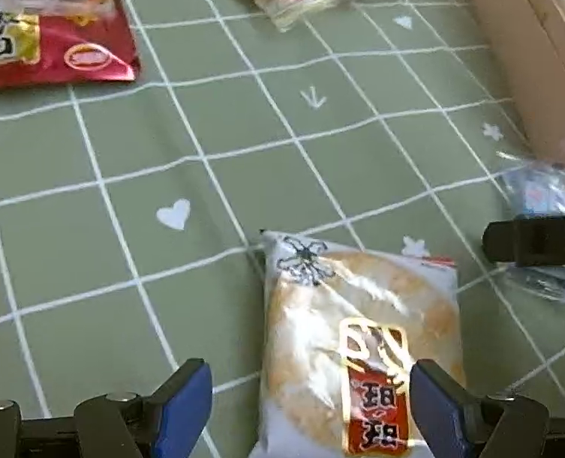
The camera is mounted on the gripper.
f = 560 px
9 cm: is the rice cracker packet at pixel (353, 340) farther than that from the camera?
Yes
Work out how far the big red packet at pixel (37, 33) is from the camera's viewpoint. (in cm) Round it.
I'd estimate 25 cm.
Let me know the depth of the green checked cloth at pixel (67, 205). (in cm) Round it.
The depth is 22 cm.
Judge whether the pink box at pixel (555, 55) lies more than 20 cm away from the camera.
Yes
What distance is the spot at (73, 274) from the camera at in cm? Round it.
Its depth is about 20 cm.
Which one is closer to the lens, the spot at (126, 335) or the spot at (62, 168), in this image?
The spot at (126, 335) is closest.
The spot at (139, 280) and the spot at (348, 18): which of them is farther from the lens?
Looks like the spot at (348, 18).
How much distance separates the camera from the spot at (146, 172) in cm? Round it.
The spot at (146, 172) sits about 24 cm away.
